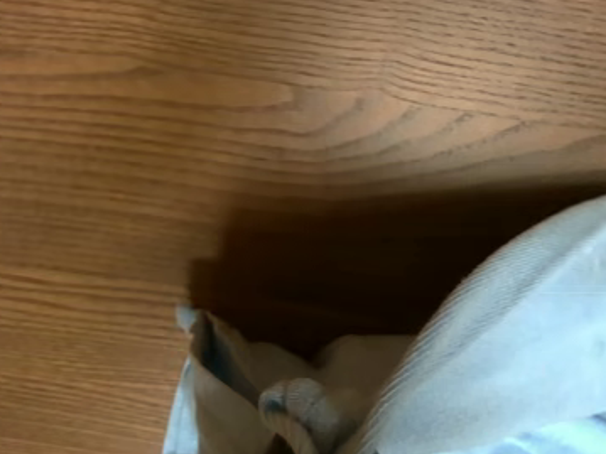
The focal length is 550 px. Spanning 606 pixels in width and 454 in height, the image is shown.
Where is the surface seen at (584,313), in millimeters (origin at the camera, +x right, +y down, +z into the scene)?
(158, 48, 298)

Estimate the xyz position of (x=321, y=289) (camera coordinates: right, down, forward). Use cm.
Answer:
(1.2, 3.8, 33.0)

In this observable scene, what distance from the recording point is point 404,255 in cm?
32.6

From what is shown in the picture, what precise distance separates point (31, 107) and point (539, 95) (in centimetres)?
28.6

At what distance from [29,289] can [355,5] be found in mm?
249

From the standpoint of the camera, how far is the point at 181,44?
12.10 inches

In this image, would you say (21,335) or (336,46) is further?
(21,335)

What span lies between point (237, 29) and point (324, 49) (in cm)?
4.9

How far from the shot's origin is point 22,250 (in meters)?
0.33

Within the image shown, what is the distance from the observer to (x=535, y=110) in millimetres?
312

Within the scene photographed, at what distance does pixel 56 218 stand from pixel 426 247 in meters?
0.22

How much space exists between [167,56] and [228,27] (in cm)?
3.7

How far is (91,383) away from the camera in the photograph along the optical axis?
0.34m

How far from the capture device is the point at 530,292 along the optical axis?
0.29m

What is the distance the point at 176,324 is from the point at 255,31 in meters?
0.18

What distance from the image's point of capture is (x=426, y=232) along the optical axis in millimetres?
324

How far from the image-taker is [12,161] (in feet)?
1.04

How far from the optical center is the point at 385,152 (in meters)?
0.32

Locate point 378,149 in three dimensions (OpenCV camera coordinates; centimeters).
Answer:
(4.4, -4.4, 31.6)

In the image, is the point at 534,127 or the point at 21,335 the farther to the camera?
the point at 21,335
